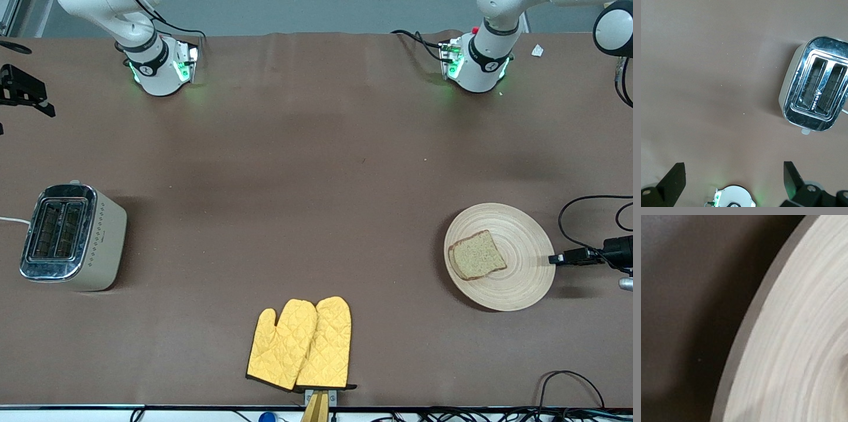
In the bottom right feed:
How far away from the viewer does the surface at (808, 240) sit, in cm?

17.2 cm

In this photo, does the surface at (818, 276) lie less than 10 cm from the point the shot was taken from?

no

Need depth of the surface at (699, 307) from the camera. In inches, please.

7.6 in

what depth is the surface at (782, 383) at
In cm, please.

20.1 cm

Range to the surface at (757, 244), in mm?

210 mm

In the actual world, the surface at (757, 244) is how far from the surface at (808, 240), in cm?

4.4 cm

